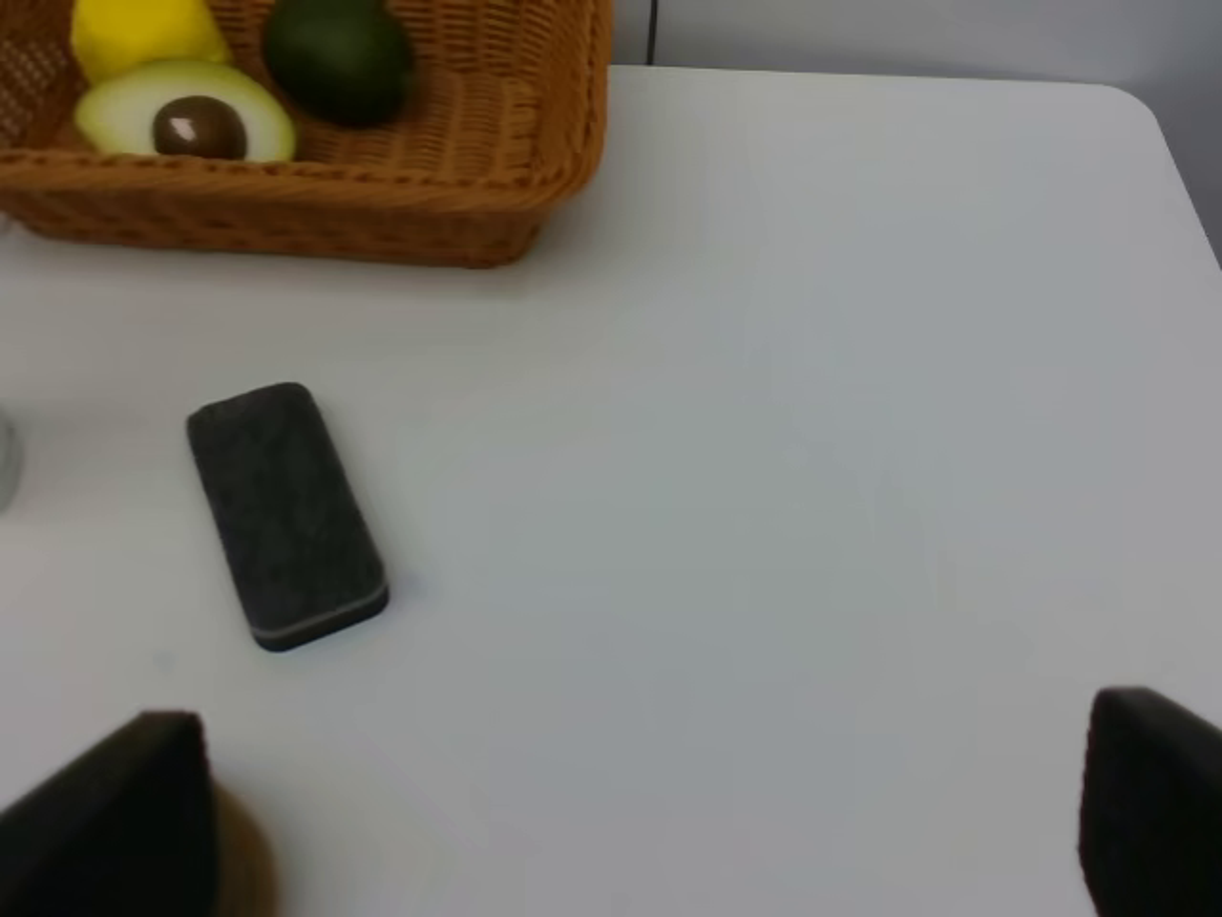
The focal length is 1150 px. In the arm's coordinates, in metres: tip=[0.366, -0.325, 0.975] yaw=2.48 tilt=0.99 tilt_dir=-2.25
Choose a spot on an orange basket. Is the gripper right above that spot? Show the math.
Orange basket: pixel (384, 201)
Spot straight below the gripper: below the picture
Gap right in the picture ≈ -0.088 m
Gap up in the picture ≈ 0.312 m
Picture right, in the arm's axes = (cos(yaw), sin(yaw)) = (cos(2.48), sin(2.48)) = (-0.789, 0.614)
Picture up, in the arm's axes = (-sin(yaw), cos(yaw)) = (-0.614, -0.789)
Move = gap right × picture right + gap up × picture up = -0.088 × (-0.789, 0.614) + 0.312 × (-0.614, -0.789) = (-0.122, -0.300) m
New position = tip + move = (0.366, -0.325) + (-0.122, -0.300) = (0.244, -0.625) m
Length of the move = √((-0.122)² + (-0.300)²) = 0.324 m
Lined up (within 0.02 m)? 0.324 ≥ 0.02, so no
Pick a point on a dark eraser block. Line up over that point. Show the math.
Dark eraser block: pixel (289, 518)
Spot straight below the gripper: below the picture
Gap right in the picture ≈ -0.116 m
Gap up in the picture ≈ 0.183 m
Picture right, in the arm's axes = (cos(yaw), sin(yaw)) = (cos(2.48), sin(2.48)) = (-0.789, 0.614)
Picture up, in the arm's axes = (-sin(yaw), cos(yaw)) = (-0.614, -0.789)
Move = gap right × picture right + gap up × picture up = -0.116 × (-0.789, 0.614) + 0.183 × (-0.614, -0.789) = (-0.021, -0.216) m
New position = tip + move = (0.366, -0.325) + (-0.021, -0.216) = (0.345, -0.541) m
Length of the move = √((-0.021)² + (-0.216)²) = 0.217 m
Lined up before the move (within 0.02 m)? 0.217 ≥ 0.02, so no
